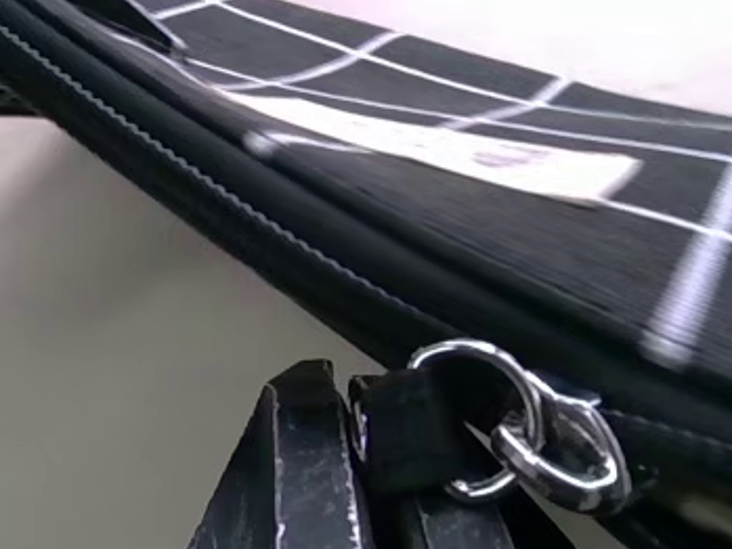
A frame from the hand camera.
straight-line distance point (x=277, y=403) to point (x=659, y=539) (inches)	1.4
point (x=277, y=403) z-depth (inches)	3.2
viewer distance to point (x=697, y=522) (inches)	2.9
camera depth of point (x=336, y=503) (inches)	2.7
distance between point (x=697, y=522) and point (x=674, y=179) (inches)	2.0
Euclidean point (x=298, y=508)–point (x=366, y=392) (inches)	0.5
